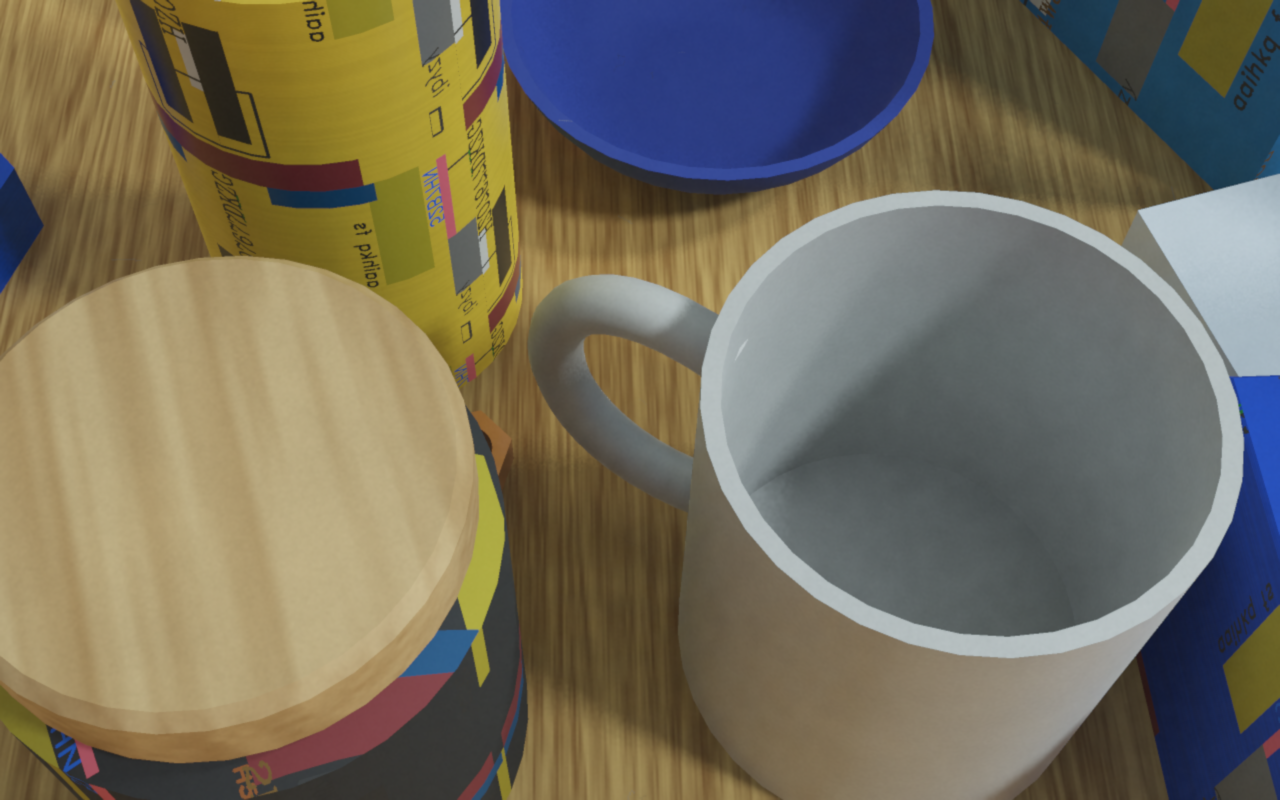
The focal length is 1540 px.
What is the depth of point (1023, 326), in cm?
26.5
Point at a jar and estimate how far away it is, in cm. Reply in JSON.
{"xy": [252, 547], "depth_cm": 19.4}
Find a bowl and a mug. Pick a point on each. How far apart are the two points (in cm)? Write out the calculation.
Bowl: pixel (718, 82), depth ~ 36.6 cm
Mug: pixel (917, 485), depth ~ 31.1 cm
Offset across the image ~ 10.0 cm
Depth offset = 36.6 - 31.1 = 5.5 cm
Straight-line distance = sqrt(offset across the image**2 + depth offset**2) = sqrt(10.0**2 + 5.5**2) = 11.4 cm
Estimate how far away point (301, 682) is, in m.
0.19
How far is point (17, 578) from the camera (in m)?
0.19
